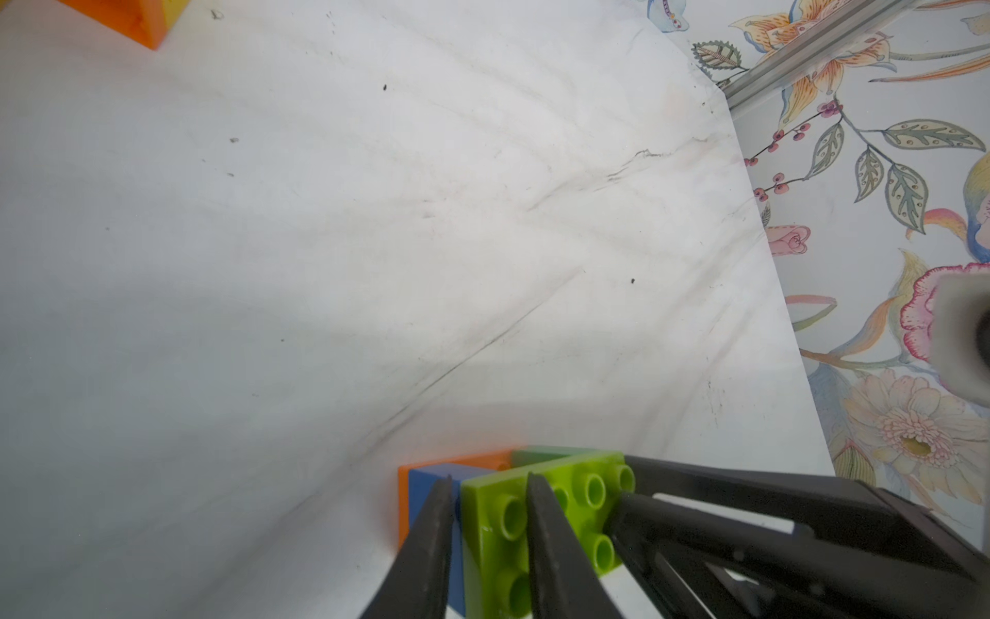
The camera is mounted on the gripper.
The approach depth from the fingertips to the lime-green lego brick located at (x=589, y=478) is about 1.0 cm.
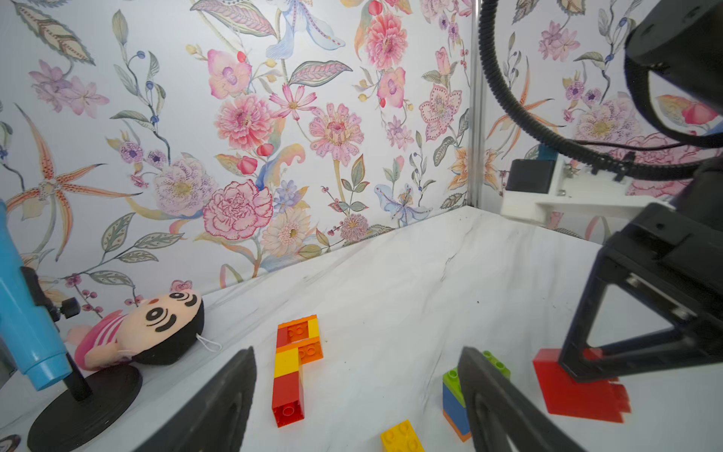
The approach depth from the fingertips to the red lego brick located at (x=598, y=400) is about 2.8 cm.
